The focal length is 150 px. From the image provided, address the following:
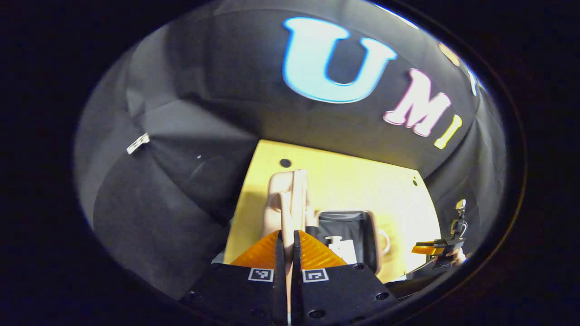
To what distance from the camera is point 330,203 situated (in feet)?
1.813

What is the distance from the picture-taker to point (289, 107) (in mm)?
447

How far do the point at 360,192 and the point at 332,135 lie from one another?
12.62 inches

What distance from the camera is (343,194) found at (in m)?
0.595

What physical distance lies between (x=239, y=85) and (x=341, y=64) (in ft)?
0.989

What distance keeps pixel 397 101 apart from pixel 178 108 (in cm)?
77.8

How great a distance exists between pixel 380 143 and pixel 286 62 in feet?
1.804

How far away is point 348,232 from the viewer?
44.1 cm

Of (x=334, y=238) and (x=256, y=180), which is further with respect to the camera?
(x=256, y=180)

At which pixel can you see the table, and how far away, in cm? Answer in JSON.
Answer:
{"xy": [353, 181], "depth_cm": 65.1}

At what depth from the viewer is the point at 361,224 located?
0.459 metres

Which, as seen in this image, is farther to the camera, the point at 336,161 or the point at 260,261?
the point at 336,161

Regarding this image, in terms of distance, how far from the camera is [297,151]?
70.9cm

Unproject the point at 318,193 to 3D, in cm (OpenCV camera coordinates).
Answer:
(10.2, 12.3, 57.6)

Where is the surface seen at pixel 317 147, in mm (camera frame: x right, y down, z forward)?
(114, -98, 683)

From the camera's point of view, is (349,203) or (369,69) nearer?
(369,69)

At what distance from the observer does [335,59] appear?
0.272m

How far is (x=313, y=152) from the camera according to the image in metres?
0.728
